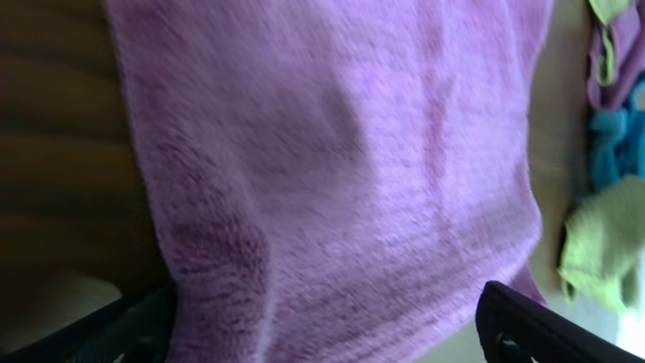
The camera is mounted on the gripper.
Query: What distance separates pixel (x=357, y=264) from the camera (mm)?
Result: Roughly 140mm
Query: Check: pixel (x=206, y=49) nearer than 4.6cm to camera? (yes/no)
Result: No
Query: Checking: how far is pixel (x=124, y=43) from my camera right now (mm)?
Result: Roughly 86mm
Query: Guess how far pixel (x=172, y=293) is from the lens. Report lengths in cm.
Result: Roughly 9.2cm
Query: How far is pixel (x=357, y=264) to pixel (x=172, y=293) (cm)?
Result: Roughly 7.4cm
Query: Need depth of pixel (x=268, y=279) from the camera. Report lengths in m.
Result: Roughly 0.110m
